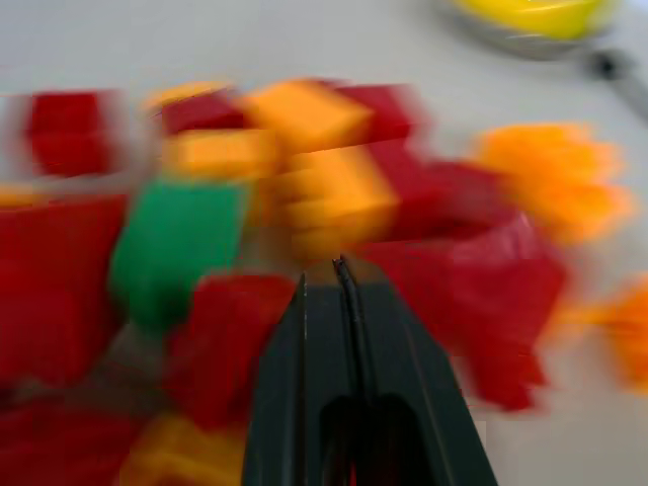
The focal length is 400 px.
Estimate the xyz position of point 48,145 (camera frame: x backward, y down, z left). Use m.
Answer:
(-0.150, -0.037, 0.103)

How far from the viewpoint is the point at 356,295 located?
7.1 centimetres

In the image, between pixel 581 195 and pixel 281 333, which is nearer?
pixel 281 333

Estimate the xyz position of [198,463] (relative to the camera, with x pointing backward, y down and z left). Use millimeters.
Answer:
(-91, 51, 27)

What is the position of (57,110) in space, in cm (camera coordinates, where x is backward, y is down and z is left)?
(-15.2, -5.1, 10.1)

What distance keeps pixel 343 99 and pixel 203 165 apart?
0.066m

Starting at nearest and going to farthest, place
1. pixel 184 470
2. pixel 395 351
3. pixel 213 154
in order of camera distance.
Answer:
pixel 395 351
pixel 184 470
pixel 213 154

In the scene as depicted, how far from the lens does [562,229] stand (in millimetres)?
155

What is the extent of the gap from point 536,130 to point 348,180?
10.0 centimetres

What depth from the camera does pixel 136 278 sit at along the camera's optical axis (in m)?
0.104

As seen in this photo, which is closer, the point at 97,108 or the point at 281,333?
the point at 281,333

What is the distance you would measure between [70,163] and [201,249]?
0.091 metres

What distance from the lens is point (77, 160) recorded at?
0.161 metres

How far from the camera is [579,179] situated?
6.34 inches

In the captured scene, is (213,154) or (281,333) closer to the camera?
(281,333)

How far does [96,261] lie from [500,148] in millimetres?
165

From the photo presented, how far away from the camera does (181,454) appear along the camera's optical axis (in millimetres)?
92

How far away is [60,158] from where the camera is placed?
15.7cm

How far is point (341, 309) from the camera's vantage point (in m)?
0.069

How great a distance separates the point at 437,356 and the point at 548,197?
127mm

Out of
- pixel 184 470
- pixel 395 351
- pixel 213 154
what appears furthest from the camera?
pixel 213 154

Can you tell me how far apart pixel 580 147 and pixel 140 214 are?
0.178 metres

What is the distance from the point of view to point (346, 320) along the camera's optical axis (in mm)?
68
